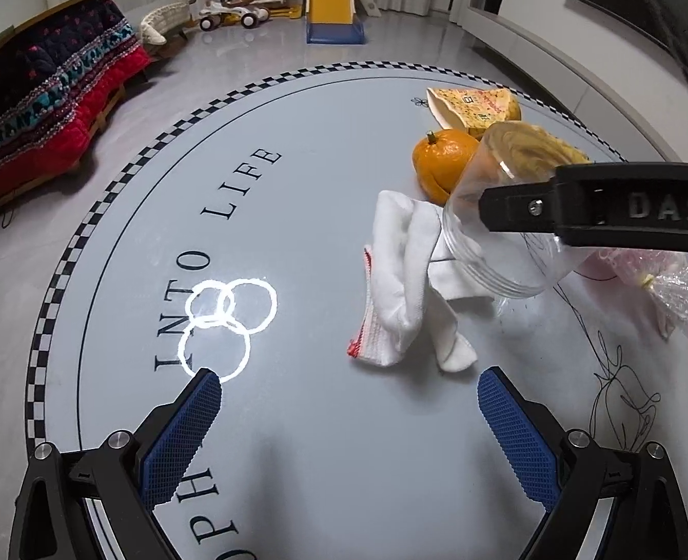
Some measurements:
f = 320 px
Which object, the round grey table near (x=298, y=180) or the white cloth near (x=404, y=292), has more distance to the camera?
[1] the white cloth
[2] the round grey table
2
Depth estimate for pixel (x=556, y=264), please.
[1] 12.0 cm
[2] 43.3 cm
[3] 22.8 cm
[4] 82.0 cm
1
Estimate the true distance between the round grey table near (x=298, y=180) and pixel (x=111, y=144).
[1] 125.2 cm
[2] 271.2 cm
1
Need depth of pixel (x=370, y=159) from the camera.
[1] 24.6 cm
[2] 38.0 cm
1
